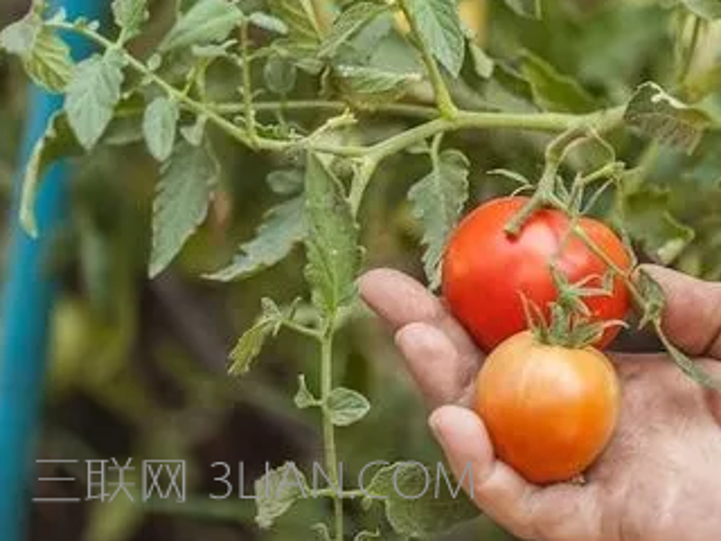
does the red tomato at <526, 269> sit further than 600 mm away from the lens yes
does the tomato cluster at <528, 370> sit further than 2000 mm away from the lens no
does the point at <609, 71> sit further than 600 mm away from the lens yes
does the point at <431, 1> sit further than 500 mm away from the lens yes
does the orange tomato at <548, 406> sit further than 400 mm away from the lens yes
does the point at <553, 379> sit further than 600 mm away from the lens yes
